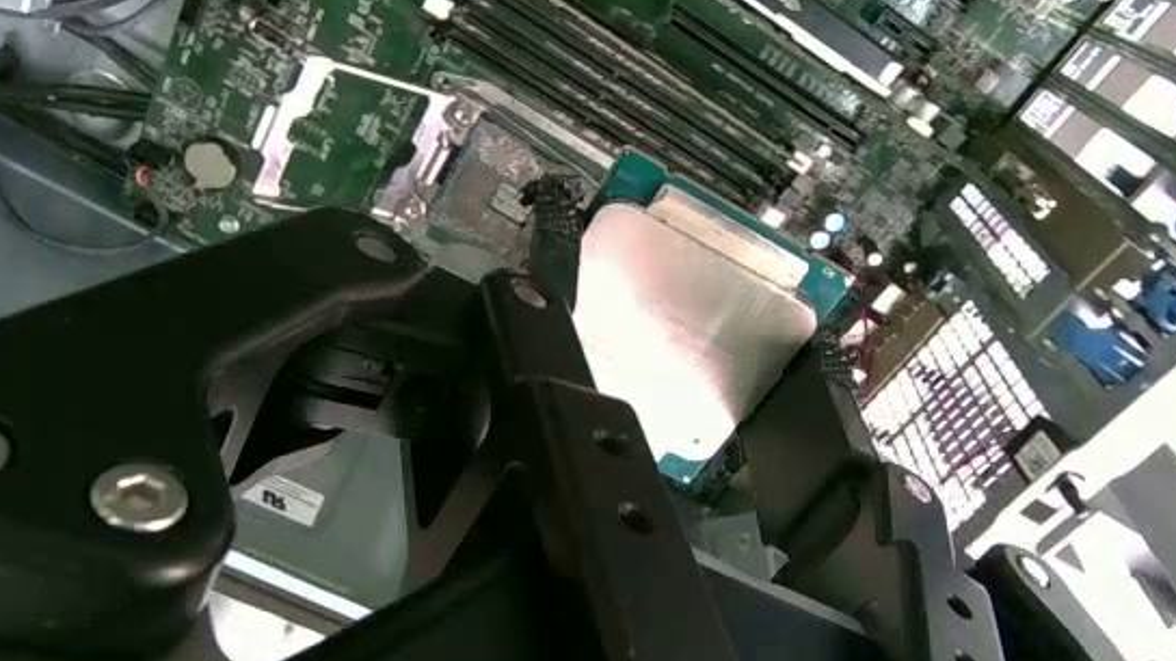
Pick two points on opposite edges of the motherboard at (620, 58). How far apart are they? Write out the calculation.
Real size ~ 33.8 cm
Endpoints: (169, 58), (1056, 58)
Size in pixels = 1056 - 169 = 887 px
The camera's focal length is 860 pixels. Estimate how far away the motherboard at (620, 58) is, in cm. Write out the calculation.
Distance = focal length * real size / size in pixels = 860 * 33.8 / 887 = 32.8 cm
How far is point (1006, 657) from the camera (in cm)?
10.3
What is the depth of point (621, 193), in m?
0.14
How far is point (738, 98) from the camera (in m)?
0.33
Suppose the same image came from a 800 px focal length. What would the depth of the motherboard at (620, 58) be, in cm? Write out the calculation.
Distance = focal length * real size / size in pixels = 800 * 33.8 / 887 = 30.5 cm
